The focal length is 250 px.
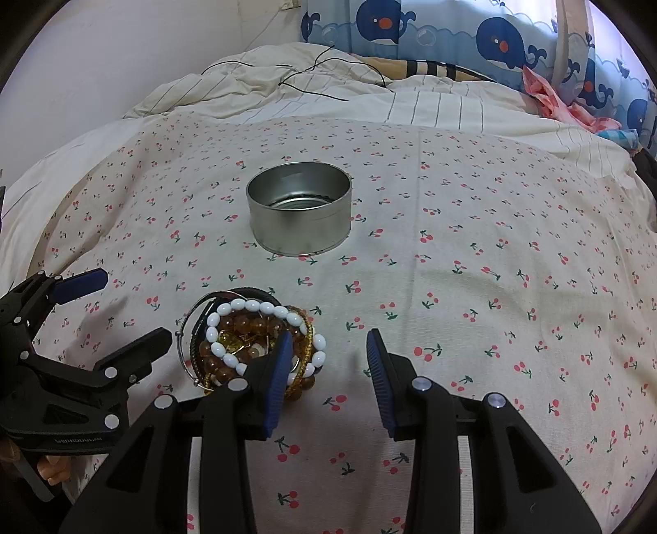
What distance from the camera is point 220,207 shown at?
274mm

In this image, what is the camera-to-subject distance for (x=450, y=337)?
155mm

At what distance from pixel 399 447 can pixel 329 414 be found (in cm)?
4.5

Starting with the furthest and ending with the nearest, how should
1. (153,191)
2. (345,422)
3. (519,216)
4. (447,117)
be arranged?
(447,117) > (153,191) > (519,216) > (345,422)

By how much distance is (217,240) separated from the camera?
23.7 centimetres

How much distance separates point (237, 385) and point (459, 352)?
0.14 metres

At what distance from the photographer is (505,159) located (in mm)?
307

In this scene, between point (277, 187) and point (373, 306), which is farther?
point (277, 187)

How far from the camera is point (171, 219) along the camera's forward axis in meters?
0.28

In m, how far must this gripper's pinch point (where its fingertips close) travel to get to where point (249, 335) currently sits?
0.06

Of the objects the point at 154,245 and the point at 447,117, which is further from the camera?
the point at 447,117

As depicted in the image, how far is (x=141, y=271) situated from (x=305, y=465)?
25.0 cm

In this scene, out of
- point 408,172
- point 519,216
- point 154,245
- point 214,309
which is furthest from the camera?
point 408,172

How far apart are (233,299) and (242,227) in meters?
0.11

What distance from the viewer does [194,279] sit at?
207mm

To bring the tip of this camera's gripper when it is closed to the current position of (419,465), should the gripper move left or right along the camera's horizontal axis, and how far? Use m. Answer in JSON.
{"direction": "right", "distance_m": 0.020}

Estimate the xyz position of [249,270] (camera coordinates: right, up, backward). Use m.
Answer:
(-0.069, 0.004, -0.210)

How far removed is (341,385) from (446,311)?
8.9cm

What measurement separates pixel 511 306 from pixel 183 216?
0.36m

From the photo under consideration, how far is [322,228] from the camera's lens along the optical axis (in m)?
0.21

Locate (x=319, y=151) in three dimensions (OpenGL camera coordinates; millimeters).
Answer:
(-16, 194, -362)

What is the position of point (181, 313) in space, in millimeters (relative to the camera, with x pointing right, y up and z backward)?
(-125, -32, -186)

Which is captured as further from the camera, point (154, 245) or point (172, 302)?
point (154, 245)

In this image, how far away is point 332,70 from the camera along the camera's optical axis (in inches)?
27.17

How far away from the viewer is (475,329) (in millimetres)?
155

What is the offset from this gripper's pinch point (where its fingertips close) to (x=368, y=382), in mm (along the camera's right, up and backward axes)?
(22, -29, -16)

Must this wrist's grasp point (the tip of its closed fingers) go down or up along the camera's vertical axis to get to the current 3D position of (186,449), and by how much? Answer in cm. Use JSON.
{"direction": "down", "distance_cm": 1.9}
